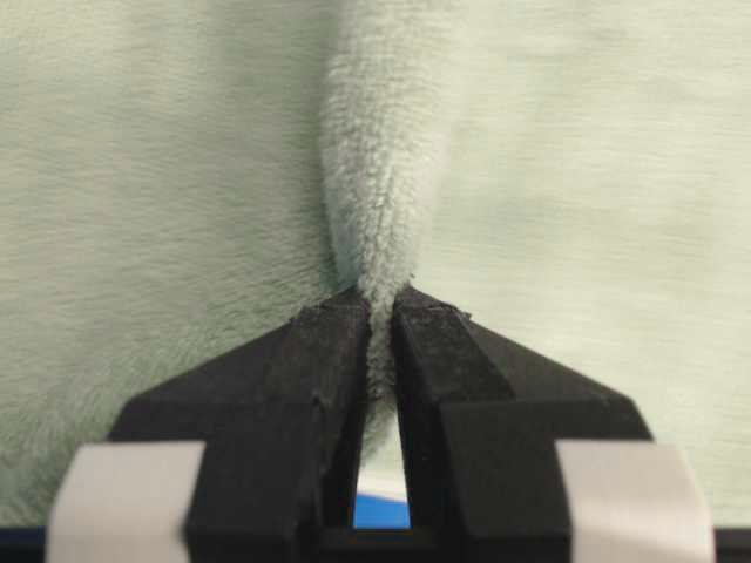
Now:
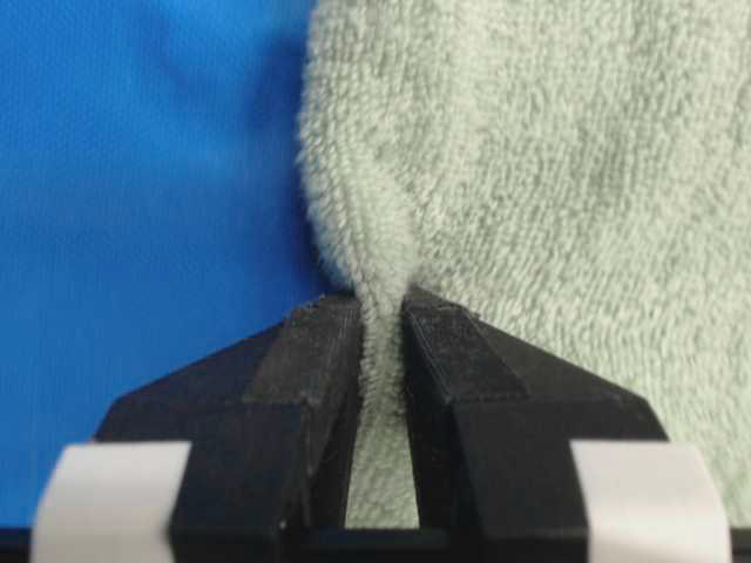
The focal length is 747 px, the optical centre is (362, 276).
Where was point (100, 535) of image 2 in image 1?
on the gripper
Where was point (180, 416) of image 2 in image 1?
on the gripper
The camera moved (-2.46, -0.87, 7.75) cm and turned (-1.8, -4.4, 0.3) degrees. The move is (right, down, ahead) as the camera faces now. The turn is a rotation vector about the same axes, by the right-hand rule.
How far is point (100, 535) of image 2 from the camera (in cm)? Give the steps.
In image 1: it moves with the camera, so can't triangulate
Estimated depth ~ 7.3 cm
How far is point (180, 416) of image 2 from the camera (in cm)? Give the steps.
In image 1: it moves with the camera, so can't triangulate
Estimated depth ~ 8.2 cm
